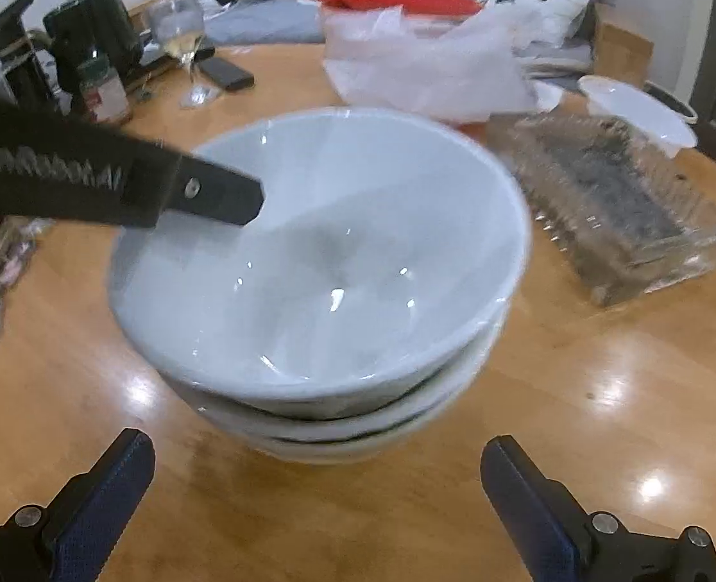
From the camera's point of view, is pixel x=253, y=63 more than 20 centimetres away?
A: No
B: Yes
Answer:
B
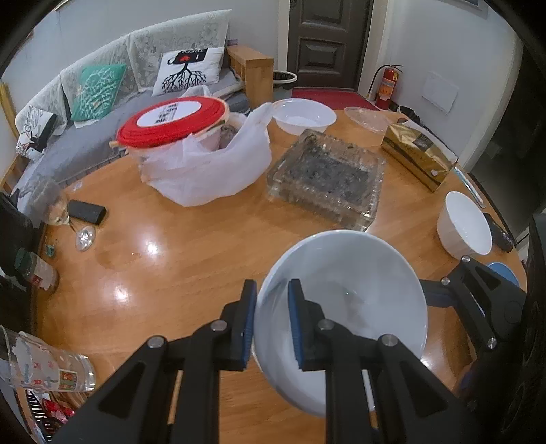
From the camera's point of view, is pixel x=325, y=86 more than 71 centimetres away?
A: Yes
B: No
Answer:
A
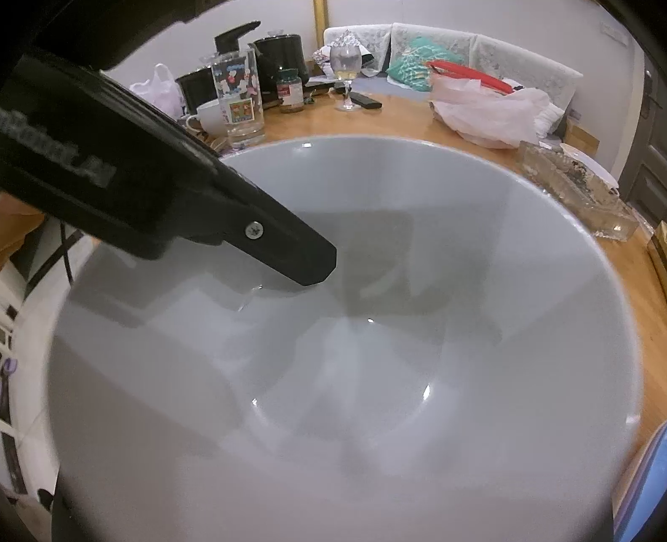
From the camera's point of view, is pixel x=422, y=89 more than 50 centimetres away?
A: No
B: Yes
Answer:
B
